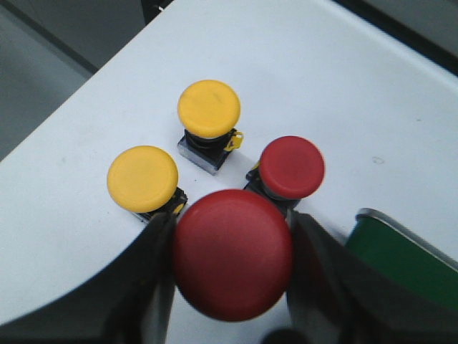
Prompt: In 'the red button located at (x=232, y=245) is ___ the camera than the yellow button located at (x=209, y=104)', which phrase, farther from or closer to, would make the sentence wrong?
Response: Farther from.

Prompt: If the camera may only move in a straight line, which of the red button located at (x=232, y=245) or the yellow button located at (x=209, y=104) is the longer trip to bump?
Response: The yellow button.

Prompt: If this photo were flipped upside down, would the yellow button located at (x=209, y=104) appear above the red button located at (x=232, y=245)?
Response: No.

